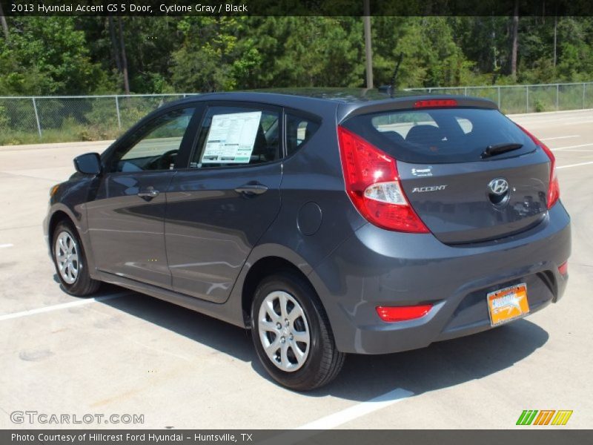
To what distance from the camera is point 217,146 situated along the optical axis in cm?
489

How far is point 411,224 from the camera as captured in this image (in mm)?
3932

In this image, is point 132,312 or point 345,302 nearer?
point 345,302

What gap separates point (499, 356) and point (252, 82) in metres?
45.8

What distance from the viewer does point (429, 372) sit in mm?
4562

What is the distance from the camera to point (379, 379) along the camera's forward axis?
4500mm

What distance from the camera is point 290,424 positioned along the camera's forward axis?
3910 mm

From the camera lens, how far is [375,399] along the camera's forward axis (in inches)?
166

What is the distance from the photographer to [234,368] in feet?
15.6

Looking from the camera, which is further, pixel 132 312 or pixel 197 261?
pixel 132 312

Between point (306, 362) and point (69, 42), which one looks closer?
point (306, 362)

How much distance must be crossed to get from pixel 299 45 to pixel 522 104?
14.2 metres

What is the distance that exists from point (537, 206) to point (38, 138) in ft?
85.9

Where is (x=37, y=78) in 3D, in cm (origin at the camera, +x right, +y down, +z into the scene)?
(-1322, -736, 3759)

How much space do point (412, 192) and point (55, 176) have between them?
44.2 feet

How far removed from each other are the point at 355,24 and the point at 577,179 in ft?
124

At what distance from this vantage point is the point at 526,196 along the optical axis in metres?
4.40

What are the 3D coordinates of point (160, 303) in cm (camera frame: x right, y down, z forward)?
(-116, 69, 630)

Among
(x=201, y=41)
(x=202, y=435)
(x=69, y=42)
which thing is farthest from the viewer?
(x=201, y=41)

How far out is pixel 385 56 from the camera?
50.2 m

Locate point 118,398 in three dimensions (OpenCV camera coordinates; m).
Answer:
(-1.04, 1.03, 4.33)

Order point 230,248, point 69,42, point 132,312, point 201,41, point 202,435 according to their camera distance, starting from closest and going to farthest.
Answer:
point 202,435
point 230,248
point 132,312
point 69,42
point 201,41

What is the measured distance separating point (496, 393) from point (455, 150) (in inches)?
55.5
